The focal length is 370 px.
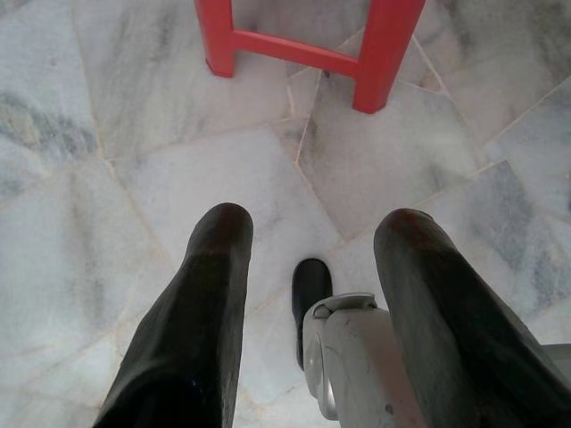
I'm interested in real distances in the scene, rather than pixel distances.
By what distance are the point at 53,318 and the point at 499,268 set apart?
814 millimetres

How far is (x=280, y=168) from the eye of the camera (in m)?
0.667

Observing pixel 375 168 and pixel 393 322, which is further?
pixel 375 168

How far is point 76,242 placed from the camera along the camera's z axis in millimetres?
664

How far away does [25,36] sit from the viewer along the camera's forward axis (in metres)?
0.698

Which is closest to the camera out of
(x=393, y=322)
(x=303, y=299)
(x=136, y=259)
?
(x=393, y=322)

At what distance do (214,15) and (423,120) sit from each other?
1.334 ft

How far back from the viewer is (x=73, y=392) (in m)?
0.647

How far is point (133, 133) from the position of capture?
676mm

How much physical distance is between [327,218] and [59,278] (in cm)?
50.3

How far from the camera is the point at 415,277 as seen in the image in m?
0.079

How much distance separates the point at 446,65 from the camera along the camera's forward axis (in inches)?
26.92

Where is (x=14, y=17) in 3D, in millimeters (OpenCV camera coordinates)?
(-532, -386, 702)

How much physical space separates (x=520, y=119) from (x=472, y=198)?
178 mm

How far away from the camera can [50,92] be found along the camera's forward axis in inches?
27.04

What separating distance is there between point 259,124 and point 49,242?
1.456 ft

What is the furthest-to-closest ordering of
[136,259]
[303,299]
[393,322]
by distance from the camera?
[136,259]
[303,299]
[393,322]

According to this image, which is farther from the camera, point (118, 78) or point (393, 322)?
point (118, 78)

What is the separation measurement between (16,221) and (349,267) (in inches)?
24.41

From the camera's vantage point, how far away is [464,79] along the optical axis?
2.236 ft

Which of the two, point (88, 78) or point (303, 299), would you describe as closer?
point (303, 299)

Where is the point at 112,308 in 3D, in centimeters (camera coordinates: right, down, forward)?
(-31.8, 16.8, 65.4)

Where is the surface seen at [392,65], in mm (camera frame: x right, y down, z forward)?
(153, -221, 532)
